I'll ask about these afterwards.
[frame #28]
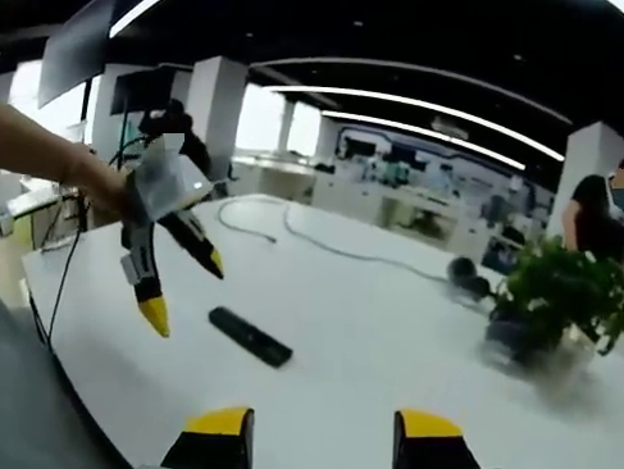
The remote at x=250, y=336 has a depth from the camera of 36 cm.
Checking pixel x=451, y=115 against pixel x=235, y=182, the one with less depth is pixel x=235, y=182.
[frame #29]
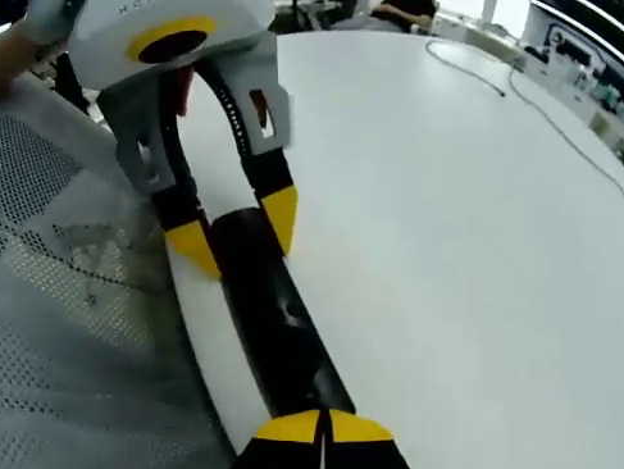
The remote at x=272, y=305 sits 14 cm from the camera.
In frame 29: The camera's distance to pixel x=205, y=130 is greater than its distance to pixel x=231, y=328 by 13 cm.
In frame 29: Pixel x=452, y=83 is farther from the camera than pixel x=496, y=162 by 14 cm.
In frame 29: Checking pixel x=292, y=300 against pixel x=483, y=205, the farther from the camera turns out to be pixel x=483, y=205.
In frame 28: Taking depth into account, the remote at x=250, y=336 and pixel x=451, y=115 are 504 cm apart.
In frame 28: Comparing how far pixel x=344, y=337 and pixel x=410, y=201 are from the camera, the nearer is pixel x=344, y=337.
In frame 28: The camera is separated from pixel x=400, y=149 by 459 cm.
